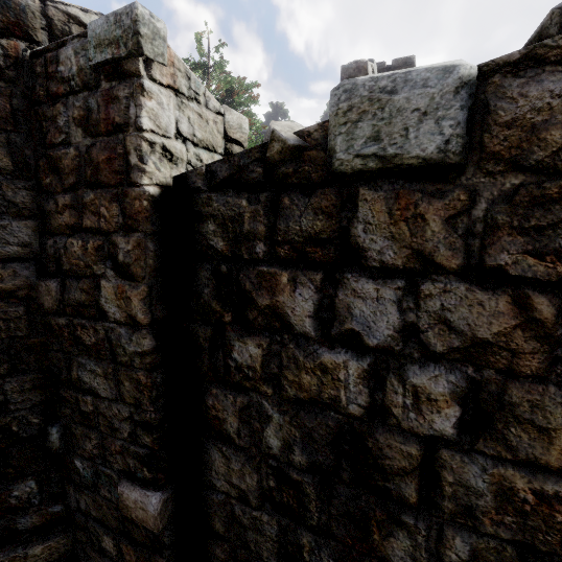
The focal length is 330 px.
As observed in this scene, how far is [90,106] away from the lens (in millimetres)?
2298

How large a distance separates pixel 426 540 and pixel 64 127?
12.1 feet

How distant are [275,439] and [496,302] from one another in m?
1.65

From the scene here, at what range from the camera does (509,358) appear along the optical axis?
1.71 metres

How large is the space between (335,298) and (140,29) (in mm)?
2049

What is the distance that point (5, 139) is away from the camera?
2.51 m

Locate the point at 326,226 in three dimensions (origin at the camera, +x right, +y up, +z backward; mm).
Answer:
(267, 326, -2001)

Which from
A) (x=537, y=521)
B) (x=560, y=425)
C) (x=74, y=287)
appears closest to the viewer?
(x=560, y=425)

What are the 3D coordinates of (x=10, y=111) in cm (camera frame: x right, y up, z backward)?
(-207, 130, -250)

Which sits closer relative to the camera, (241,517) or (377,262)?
(377,262)

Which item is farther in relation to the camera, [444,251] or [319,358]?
[319,358]

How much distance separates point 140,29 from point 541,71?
2178 mm

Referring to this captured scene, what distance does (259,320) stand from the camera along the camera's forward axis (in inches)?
89.3

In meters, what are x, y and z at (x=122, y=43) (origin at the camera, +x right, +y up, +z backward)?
(-1.00, 1.49, -2.08)

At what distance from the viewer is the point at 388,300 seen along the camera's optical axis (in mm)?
1909

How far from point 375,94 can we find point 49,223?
8.41 ft

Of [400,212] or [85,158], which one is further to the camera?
[85,158]

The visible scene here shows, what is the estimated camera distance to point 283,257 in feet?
7.02

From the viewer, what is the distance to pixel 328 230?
2000mm

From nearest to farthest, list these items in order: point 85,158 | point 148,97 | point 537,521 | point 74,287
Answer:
point 537,521 → point 148,97 → point 85,158 → point 74,287

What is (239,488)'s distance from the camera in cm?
259

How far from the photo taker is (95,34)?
7.12 feet

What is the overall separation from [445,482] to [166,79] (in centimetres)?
309
